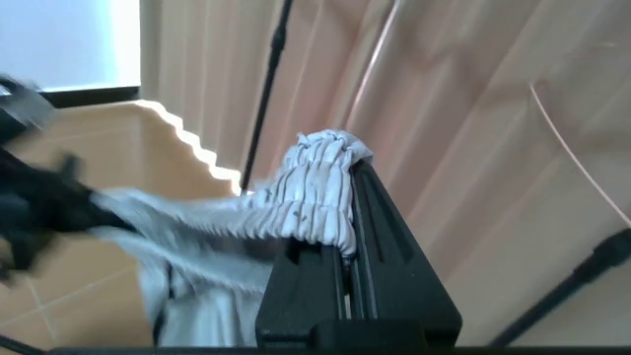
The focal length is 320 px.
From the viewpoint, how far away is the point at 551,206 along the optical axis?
66.3cm

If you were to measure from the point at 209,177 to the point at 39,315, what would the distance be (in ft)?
2.375

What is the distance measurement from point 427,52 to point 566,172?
37.8cm

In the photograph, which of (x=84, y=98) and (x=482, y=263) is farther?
(x=84, y=98)

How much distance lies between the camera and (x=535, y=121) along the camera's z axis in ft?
2.086

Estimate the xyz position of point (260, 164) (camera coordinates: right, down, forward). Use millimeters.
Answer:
(-198, -55, 1200)

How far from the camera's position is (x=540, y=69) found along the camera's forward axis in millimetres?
606

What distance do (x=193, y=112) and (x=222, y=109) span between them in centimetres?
20.1

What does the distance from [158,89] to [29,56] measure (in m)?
0.675

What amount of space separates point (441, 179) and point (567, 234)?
279 mm

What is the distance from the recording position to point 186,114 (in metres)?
1.327

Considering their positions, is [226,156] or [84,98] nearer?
[226,156]

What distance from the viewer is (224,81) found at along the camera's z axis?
1.103 metres

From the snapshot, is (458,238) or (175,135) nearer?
(458,238)

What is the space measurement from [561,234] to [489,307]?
0.918ft

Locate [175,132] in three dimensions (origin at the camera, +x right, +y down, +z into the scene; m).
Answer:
(-0.661, -0.223, 1.527)

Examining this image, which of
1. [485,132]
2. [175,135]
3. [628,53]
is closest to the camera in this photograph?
[628,53]

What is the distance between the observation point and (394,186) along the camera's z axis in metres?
0.867

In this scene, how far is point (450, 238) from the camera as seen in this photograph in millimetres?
826

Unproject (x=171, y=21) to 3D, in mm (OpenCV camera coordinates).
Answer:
(-519, -575, 1150)

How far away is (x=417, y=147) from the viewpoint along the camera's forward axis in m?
0.787

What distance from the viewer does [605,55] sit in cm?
54.8

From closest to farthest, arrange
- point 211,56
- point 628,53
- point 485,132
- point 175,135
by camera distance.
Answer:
point 628,53 → point 485,132 → point 211,56 → point 175,135
